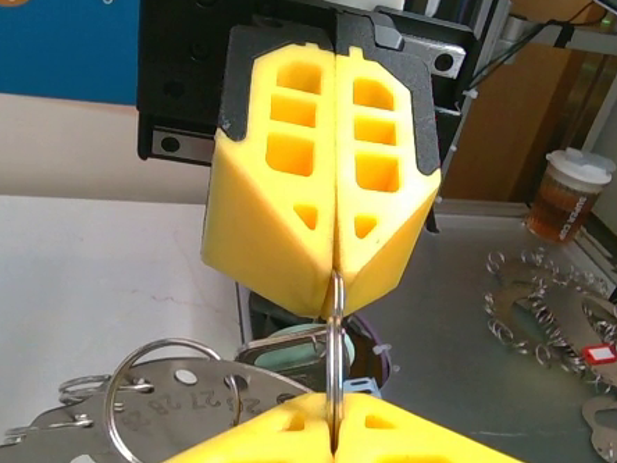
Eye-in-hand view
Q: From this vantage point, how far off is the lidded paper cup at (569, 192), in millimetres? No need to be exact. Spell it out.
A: seven hundred ninety-two millimetres
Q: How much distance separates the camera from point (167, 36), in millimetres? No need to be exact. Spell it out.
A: one hundred forty-nine millimetres
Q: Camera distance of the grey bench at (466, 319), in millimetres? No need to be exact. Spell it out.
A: six hundred fifty-seven millimetres
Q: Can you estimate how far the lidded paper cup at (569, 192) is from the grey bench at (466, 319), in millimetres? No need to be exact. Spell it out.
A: two hundred eighty-eight millimetres
